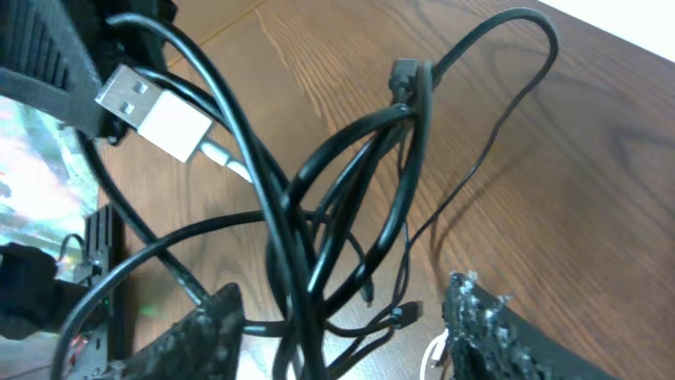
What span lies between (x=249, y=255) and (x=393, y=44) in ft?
1.298

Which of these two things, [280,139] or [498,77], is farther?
[280,139]

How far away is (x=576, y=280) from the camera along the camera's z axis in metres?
0.301

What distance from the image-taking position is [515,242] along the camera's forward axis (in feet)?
1.100

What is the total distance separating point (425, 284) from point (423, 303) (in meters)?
0.019

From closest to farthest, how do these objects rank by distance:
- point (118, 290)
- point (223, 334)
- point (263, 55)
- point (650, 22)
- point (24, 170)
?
1. point (223, 334)
2. point (650, 22)
3. point (118, 290)
4. point (263, 55)
5. point (24, 170)

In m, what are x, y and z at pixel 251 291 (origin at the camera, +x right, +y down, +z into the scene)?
(-0.103, 0.128, 0.424)

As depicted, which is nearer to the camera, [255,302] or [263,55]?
[255,302]

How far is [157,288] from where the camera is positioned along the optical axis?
486mm

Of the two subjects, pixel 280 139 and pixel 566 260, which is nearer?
pixel 566 260

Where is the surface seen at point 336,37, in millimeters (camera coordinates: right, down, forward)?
(5, -274, 620)

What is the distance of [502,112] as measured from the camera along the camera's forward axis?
1.355ft

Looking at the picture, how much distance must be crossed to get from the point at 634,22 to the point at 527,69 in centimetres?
11.3

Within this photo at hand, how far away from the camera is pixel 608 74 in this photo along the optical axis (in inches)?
15.18

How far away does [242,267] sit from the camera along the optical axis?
44.8cm

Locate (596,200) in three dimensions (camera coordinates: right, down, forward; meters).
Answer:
(0.252, 0.011, 0.326)

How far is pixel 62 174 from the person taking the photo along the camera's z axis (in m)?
0.923

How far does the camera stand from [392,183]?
42.4 centimetres

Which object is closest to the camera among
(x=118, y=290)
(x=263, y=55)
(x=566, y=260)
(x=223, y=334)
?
(x=223, y=334)

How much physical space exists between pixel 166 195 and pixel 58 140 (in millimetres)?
515

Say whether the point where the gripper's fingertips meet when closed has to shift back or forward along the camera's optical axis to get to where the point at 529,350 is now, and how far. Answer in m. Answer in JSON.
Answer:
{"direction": "back", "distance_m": 0.036}

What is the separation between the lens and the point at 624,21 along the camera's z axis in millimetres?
396

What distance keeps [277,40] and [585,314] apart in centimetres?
66.4

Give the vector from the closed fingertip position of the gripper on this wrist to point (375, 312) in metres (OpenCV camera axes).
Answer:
(0.043, 0.094, 0.259)

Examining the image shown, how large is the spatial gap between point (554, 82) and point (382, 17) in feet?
1.037

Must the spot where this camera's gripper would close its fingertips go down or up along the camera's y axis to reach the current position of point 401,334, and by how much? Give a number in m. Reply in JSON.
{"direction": "down", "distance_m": 0.108}

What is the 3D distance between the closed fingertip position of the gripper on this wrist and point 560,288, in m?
0.294
